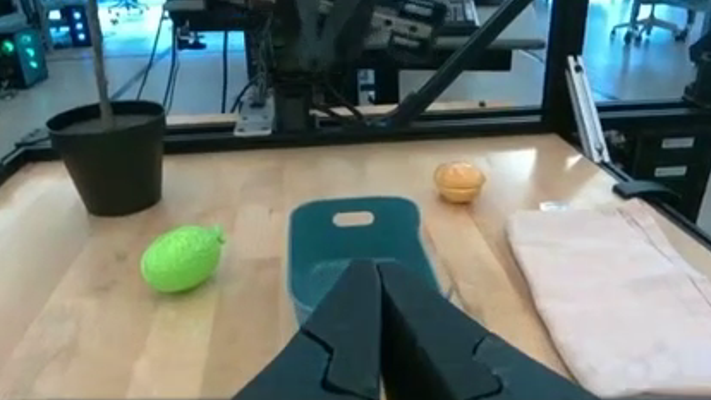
Question: Camera-wise, the bright green fruit at (179, 260) or the plant pot at (110, 155), which is closer?
Answer: bright green fruit

Question: Work out how far the beige cloth at (653, 337) is from the camera's viewpoint. (Unit: cm) Number only.
Answer: 35.9

Question: The bright green fruit at (179, 260): how wide (cm)? Number only.
Answer: 6.1

